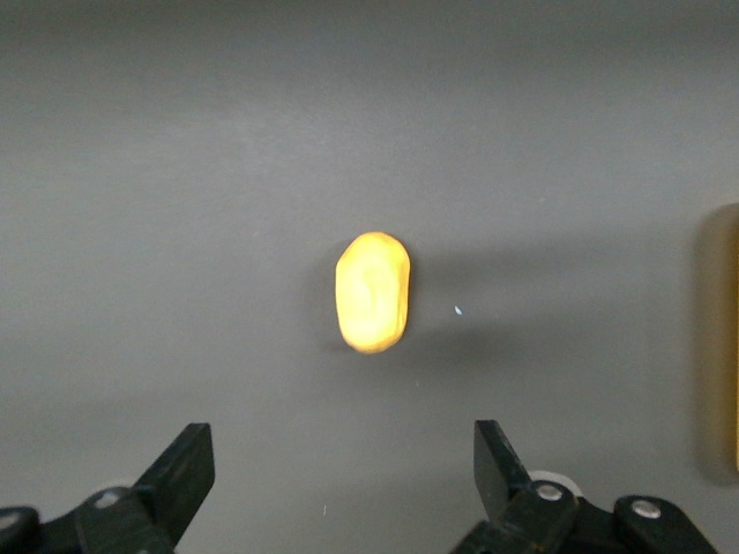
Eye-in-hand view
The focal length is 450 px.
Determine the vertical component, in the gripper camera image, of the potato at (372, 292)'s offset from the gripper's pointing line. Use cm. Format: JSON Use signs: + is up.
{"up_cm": 3.9}
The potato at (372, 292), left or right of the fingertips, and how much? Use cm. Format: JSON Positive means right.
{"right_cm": 0.9}
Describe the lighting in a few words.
Dim and uneven, with soft shadows
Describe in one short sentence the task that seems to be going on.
The robot seems to be about to pick up a rounded yellow lump from a grey surface.
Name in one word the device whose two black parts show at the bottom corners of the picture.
Gripper
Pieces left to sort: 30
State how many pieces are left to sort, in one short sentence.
There are 30 pieces left to sort.
